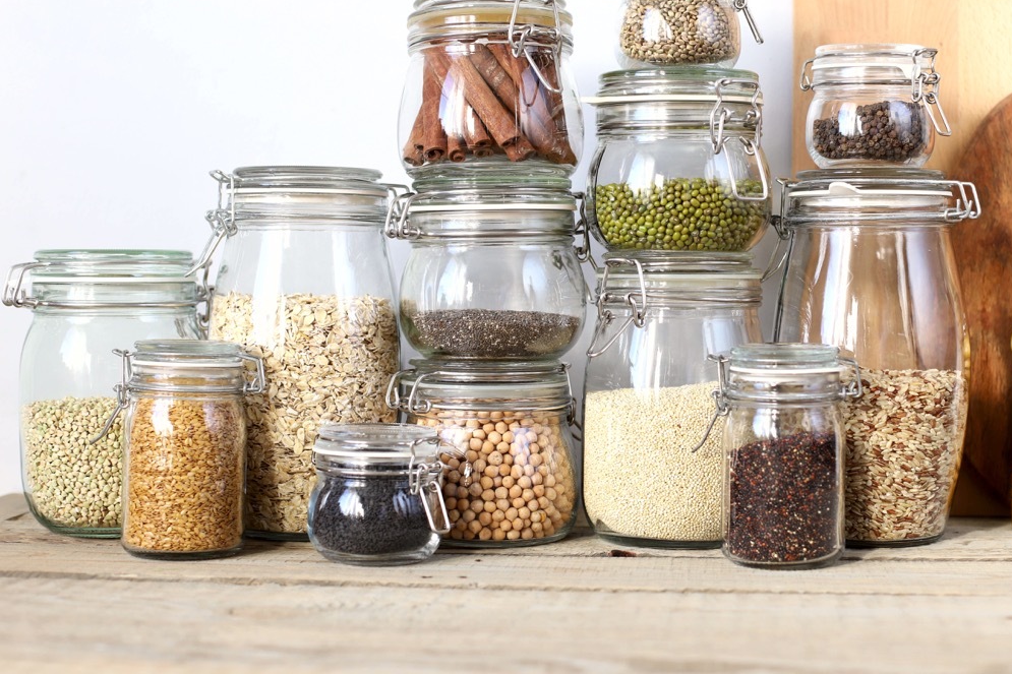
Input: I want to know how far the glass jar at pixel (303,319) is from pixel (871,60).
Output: about 37.8cm
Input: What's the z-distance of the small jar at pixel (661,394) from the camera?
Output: about 108.3cm
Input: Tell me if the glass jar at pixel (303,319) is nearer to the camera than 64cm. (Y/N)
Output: N
